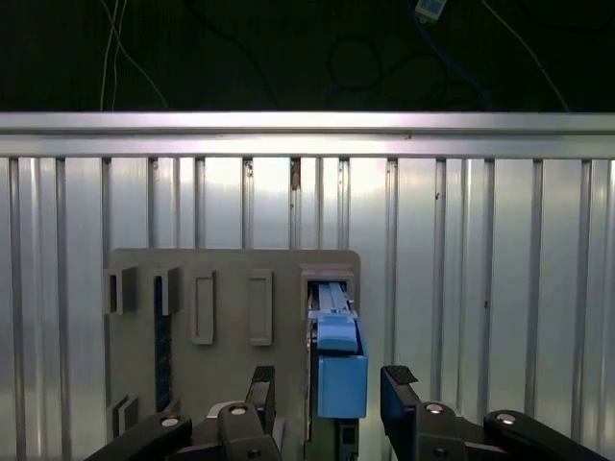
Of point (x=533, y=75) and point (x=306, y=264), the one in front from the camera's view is point (x=306, y=264).
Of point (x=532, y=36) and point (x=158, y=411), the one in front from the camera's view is point (x=158, y=411).
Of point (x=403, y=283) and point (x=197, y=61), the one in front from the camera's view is point (x=403, y=283).
